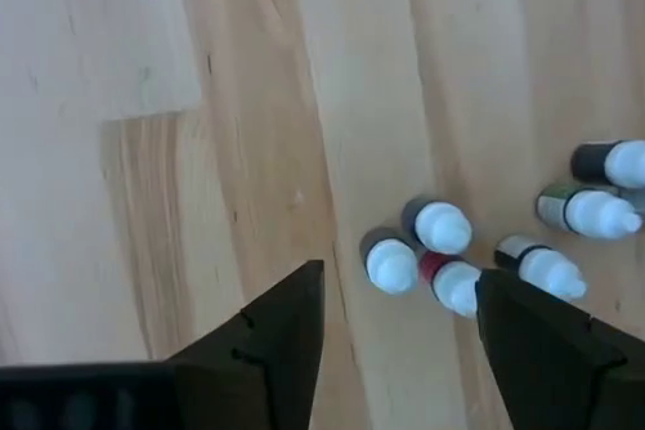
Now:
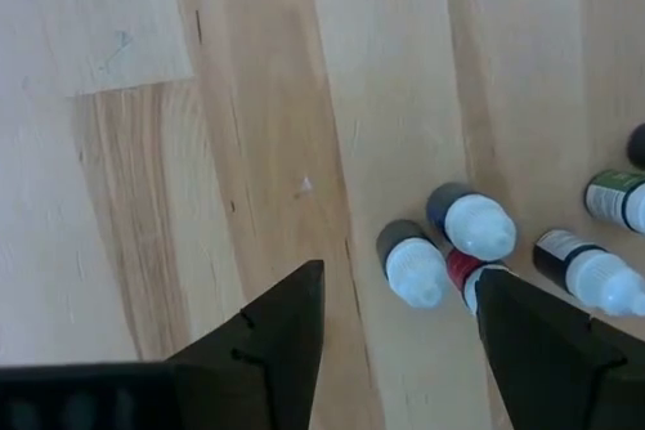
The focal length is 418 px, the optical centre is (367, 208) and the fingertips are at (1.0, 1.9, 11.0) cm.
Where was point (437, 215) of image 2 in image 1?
[409, 221]
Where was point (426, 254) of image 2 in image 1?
[400, 252]
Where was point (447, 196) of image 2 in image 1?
[417, 205]
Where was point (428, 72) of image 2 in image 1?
[400, 103]
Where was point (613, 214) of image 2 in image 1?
[557, 218]
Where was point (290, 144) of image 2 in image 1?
[285, 163]
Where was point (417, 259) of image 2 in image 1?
[393, 256]
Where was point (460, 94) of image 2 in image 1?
[428, 121]
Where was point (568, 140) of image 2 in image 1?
[520, 158]
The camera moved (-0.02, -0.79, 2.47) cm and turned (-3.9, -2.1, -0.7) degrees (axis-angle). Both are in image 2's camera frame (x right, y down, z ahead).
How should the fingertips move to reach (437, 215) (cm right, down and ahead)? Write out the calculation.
Same point in image 1: (409, 221)
Lens distortion: small
With the camera's turn undone = (409, 221) rotated by (3.9, 2.1, 0.7) degrees = (425, 193)
Parallax in y = 193 − 215 = -22 px
Pixels from centre = 193 − 208 = -15 px
Depth = (focal length × move down − pixels from centre × move ahead) ÷ parallax = (418 × (-0.79) − (-15) × 2.47) ÷ (-22) = (-330.22 − (-37.05)) ÷ (-22) = -293.17 ÷ (-22) = 13.3 cm
Right of the camera = (x − centre x) × depth ÷ focal length = (437 − 367) × 13.3 ÷ 418 = 2.2 cm
Down from the camera = (y − centre y) × depth ÷ focal length = (215 − 208) × 13.3 ÷ 418 = 0.2 cm
Offset = (right, down, depth) − fingertips = (2.2, 0.2, 13.3) − (1.0, 1.9, 11.0) = (1.2, -1.7, 2.3) cm
Between the fingers? no
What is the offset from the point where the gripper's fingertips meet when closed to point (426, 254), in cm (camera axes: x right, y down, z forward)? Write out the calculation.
Same point in image 1: (400, 252)
Lens distortion: small
With the camera's turn undone = (400, 252) rotated by (3.9, 2.1, 0.7) degrees = (415, 224)
Parallax in y = 224 − 254 = -30 px
Pixels from centre = 224 − 208 = 16 px
Depth = (focal length × move down − pixels from centre × move ahead) ÷ parallax = (418 × (-0.79) − 16 × 2.47) ÷ (-30) = (-330.22 − 39.52) ÷ (-30) = -369.74 ÷ (-30) = 12.3 cm
Right of the camera = (x − centre x) × depth ÷ focal length = (426 − 367) × 12.3 ÷ 418 = 1.7 cm
Down from the camera = (y − centre y) × depth ÷ focal length = (254 − 208) × 12.3 ÷ 418 = 1.4 cm
Offset = (right, down, depth) − fingertips = (1.7, 1.4, 12.3) − (1.0, 1.9, 11.0) = (0.7, -0.5, 1.3) cm
Between the fingers? maybe
